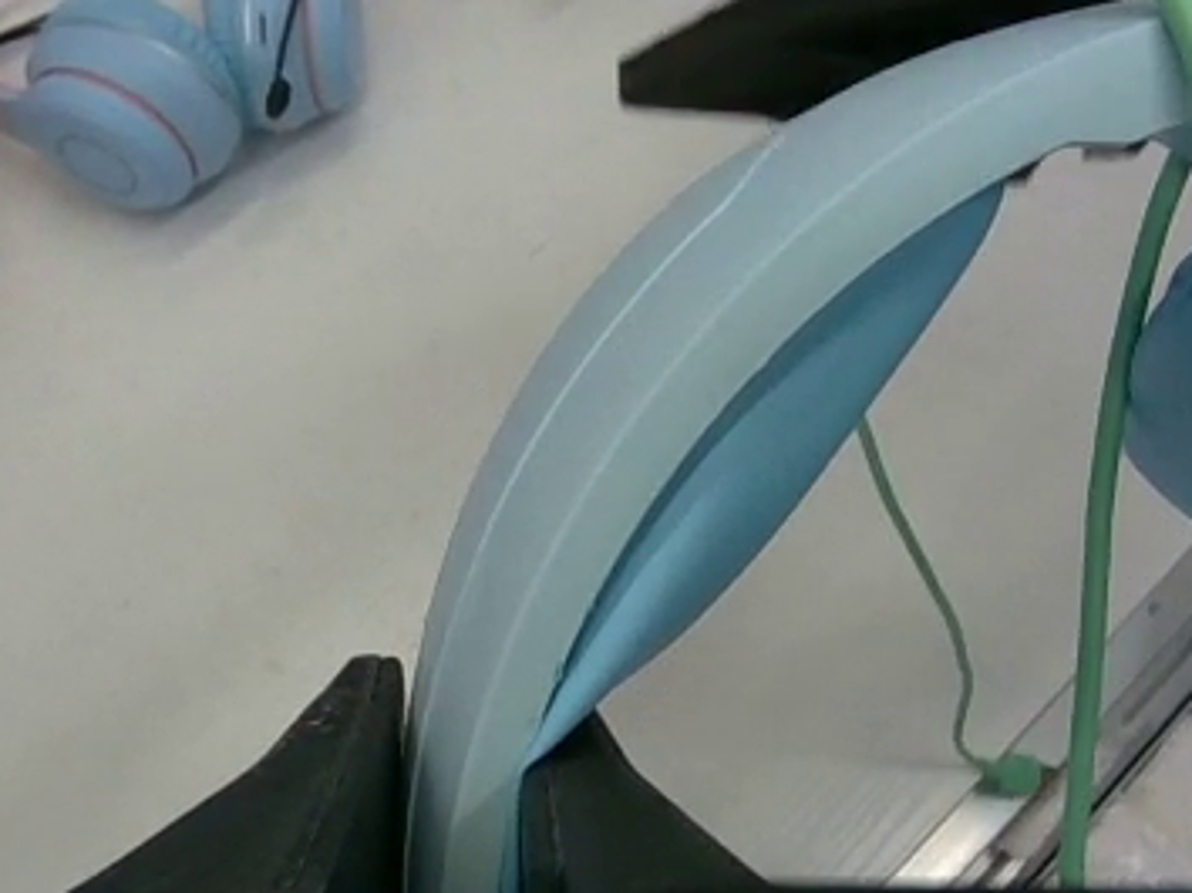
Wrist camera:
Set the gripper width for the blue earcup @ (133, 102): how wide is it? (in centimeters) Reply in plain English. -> To grasp the blue earcup @ (133, 102), the gripper must open about 8.0 centimeters.
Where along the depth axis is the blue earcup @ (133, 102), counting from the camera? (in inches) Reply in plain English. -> Measured from the camera, the blue earcup @ (133, 102) is 18.9 inches away.
